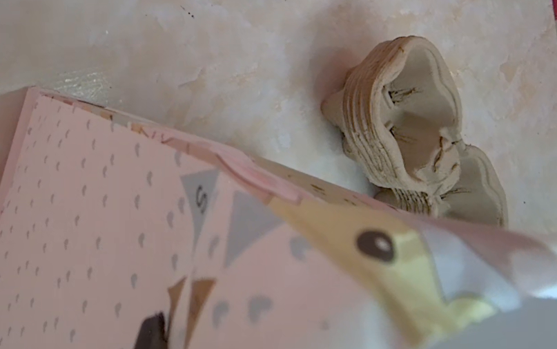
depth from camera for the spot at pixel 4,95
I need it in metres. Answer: 0.255 m
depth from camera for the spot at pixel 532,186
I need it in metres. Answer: 0.701 m
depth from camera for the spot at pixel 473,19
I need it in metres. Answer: 0.596 m
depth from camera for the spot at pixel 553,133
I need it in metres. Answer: 0.731 m
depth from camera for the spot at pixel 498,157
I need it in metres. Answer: 0.643 m
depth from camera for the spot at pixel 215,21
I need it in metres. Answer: 0.354 m
